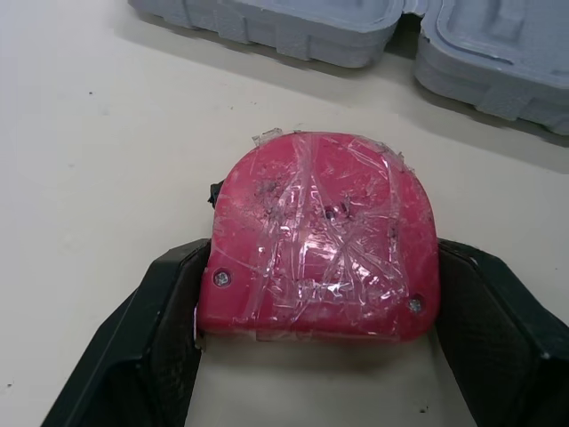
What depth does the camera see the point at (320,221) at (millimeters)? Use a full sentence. Seen from the camera, the point at (320,221) lies at a depth of 82 millimeters.
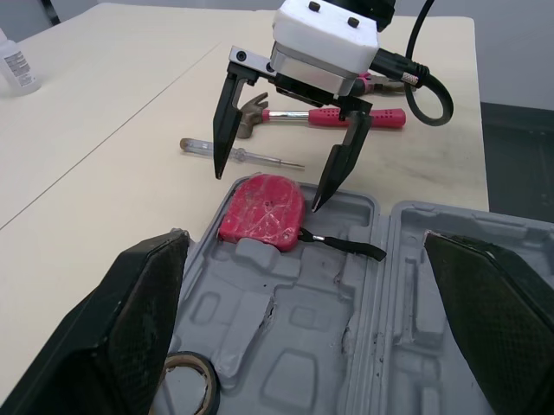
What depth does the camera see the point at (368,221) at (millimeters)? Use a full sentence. Seen from the camera, the point at (368,221) lies at a depth of 262 millimeters.
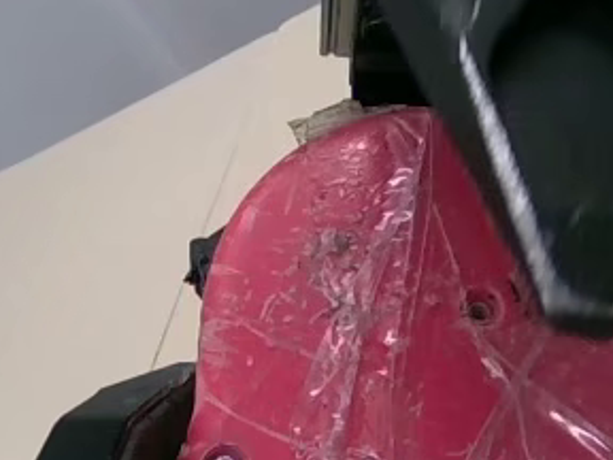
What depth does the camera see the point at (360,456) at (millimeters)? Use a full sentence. Seen from the camera, the point at (360,456) lies at a depth of 76 millimeters.
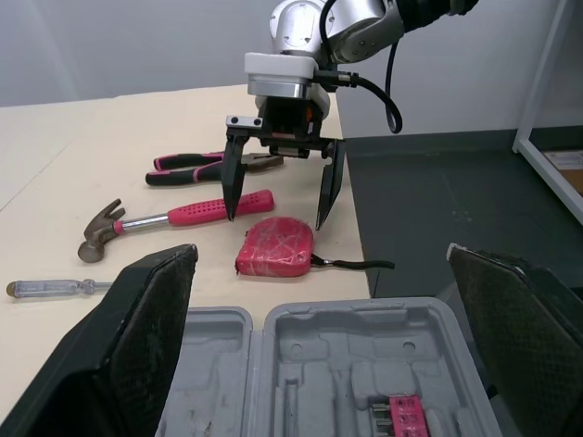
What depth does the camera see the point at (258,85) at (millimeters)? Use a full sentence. Seen from the camera, the point at (258,85) lies at a depth of 253 millimeters.
